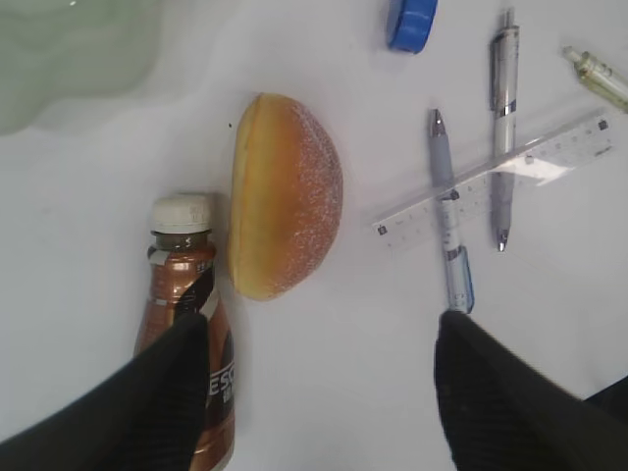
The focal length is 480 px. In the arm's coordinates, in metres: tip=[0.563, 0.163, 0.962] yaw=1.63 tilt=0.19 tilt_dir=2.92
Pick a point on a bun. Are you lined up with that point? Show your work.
Bun: pixel (286, 196)
Where the gripper would land: (307, 235)
Error right in the image: about -0.011 m
Error up in the image: about 0.020 m
Image right, in the arm's axes = (cos(yaw), sin(yaw)) = (cos(1.63), sin(1.63)) = (-0.059, 0.998)
Image up, in the arm's axes = (-sin(yaw), cos(yaw)) = (-0.998, -0.059)
Move = error right * image right + error up * image up = -0.011 * (-0.059, 0.998) + 0.020 * (-0.998, -0.059) = (-0.019, -0.012) m
Goal = tip + move = (0.563, 0.163) + (-0.019, -0.012) = (0.544, 0.151) m
Length of the move = sqrt((-0.019)^2 + (-0.012)^2) = 0.022 m
Lined up (within 0.02 m)? 0.022 >= 0.02, so no
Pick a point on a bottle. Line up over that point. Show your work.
Bottle: pixel (187, 285)
Where the gripper would land: (307, 235)
Error right in the image: about -0.064 m
Error up in the image: about -0.031 m
Image right, in the arm's axes = (cos(yaw), sin(yaw)) = (cos(1.63), sin(1.63)) = (-0.059, 0.998)
Image up, in the arm's axes = (-sin(yaw), cos(yaw)) = (-0.998, -0.059)
Move = error right * image right + error up * image up = -0.064 * (-0.059, 0.998) + (-0.031) * (-0.998, -0.059) = (0.035, -0.062) m
Goal = tip + move = (0.563, 0.163) + (0.035, -0.062) = (0.598, 0.101) m
Length of the move = sqrt(0.035^2 + (-0.062)^2) = 0.071 m
Lined up already (within 0.02 m)? 0.071 >= 0.02, so no
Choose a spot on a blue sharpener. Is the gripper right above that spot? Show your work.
Blue sharpener: pixel (412, 22)
Where the gripper would land: (307, 235)
Error right in the image: about 0.058 m
Error up in the image: about 0.110 m
Image right, in the arm's axes = (cos(yaw), sin(yaw)) = (cos(1.63), sin(1.63)) = (-0.059, 0.998)
Image up, in the arm's axes = (-sin(yaw), cos(yaw)) = (-0.998, -0.059)
Move = error right * image right + error up * image up = 0.058 * (-0.059, 0.998) + 0.110 * (-0.998, -0.059) = (-0.113, 0.051) m
Goal = tip + move = (0.563, 0.163) + (-0.113, 0.051) = (0.450, 0.214) m
Length of the move = sqrt((-0.113)^2 + 0.051^2) = 0.124 m
Lined up (within 0.02 m)? 0.124 >= 0.02, so no
